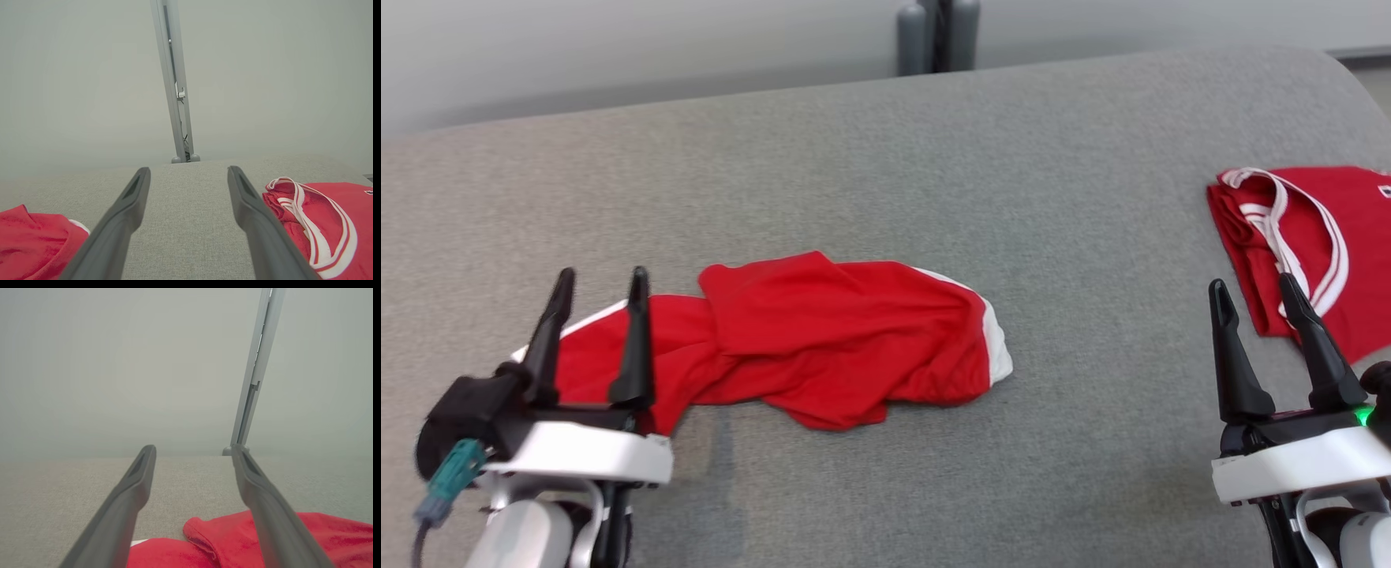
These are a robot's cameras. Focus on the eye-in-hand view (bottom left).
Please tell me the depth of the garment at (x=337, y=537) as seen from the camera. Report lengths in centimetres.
about 18.9 cm

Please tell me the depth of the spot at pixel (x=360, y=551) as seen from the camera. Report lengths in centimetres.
about 17.4 cm

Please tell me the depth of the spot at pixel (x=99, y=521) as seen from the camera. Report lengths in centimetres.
about 6.2 cm

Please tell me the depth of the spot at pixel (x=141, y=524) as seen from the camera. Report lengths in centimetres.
about 25.1 cm

